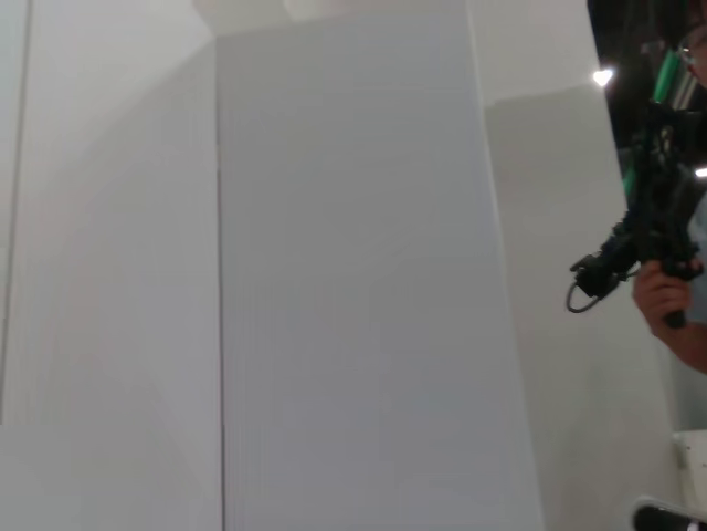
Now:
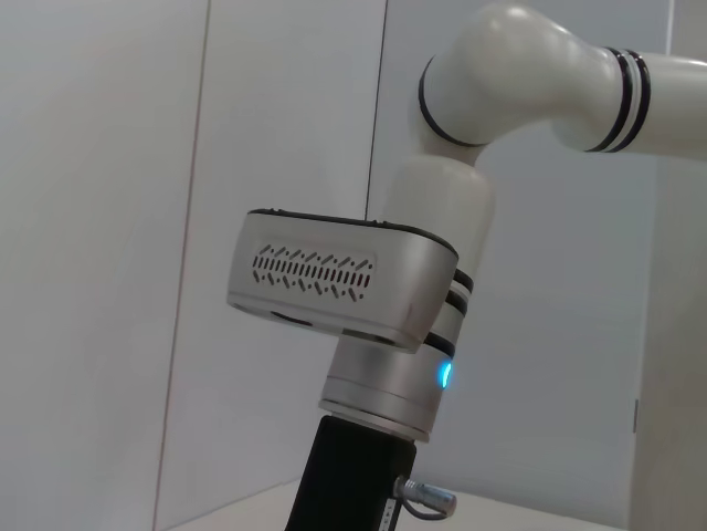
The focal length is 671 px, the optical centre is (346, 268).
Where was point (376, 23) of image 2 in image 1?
[214, 246]
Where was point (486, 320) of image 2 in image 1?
out of view
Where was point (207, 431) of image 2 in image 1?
out of view
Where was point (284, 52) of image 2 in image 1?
[112, 295]
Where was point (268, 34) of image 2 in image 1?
[92, 279]
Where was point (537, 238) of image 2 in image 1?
[418, 457]
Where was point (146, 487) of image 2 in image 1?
out of view
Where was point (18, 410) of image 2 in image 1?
out of view
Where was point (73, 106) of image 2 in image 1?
out of view
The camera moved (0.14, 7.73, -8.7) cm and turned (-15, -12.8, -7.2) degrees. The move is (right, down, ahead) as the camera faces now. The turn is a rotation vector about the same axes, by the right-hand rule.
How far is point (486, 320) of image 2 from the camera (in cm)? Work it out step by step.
In image 1: out of view, so can't triangulate
Depth by eye ≈ 95.1 cm
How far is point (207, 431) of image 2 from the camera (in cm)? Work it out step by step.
In image 1: out of view, so can't triangulate
Depth by eye ≈ 74.0 cm
